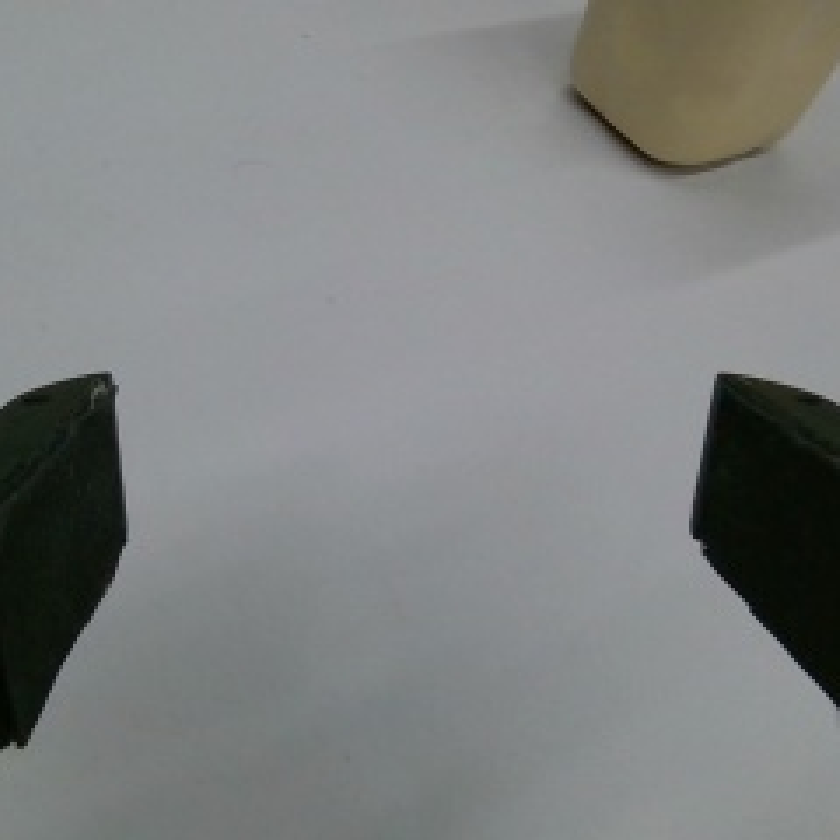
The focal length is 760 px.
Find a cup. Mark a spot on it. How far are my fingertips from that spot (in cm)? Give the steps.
Where the fingertips would meet: at (397, 387), depth: about 10.8 cm
Cup: at (715, 68), depth: about 28.0 cm
Forward = object depth - fingertip depth = 28.0 - 10.8 = 17.2 cm
Right of the fingertips: about 12.6 cm
Down from the fingertips: about -12.6 cm
Total distance = sqrt(forward^2 + right^2 + down^2) = sqrt(17.2^2 + 12.6^2 + (-12.6)^2) = 24.8 cm
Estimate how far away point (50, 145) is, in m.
0.28
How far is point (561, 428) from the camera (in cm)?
23.2
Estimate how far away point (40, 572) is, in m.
0.08
